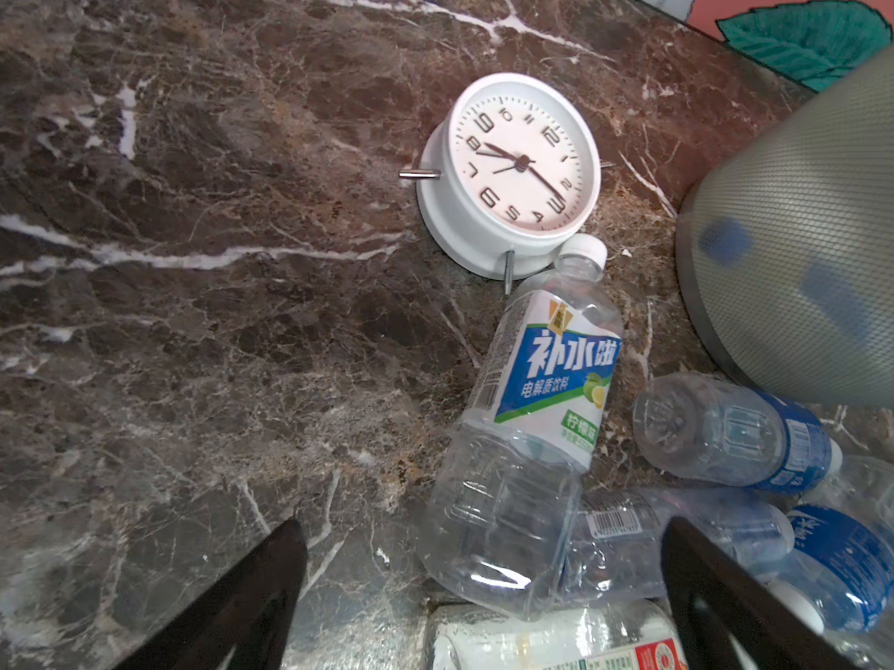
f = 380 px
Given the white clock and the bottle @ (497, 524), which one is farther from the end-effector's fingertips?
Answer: the white clock
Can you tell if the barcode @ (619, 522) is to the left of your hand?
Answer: no
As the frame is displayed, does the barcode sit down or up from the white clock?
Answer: down
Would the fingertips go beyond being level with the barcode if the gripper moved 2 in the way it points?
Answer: no
